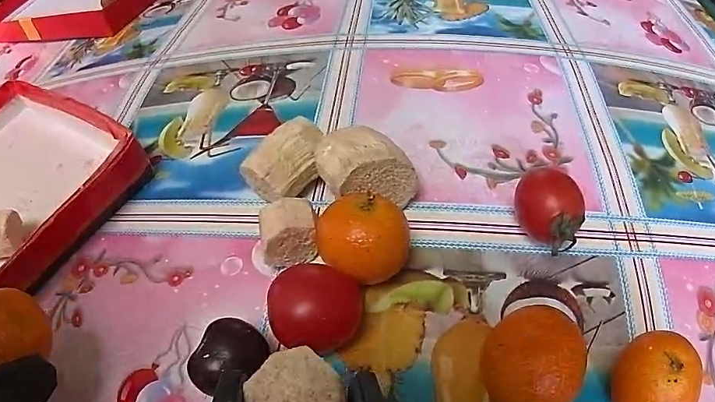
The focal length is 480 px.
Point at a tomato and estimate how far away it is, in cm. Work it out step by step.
Location: (314, 308)
Edges: (266, 308), (362, 308)
Span in pixels = 362 - 266 = 96 px
Actual span: about 3.2 cm
Distance = focal length * actual span / span in pixels = 480 * 3.2 / 96 = 16.0 cm
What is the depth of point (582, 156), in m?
0.201
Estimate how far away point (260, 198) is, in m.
0.223
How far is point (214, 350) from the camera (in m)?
0.156
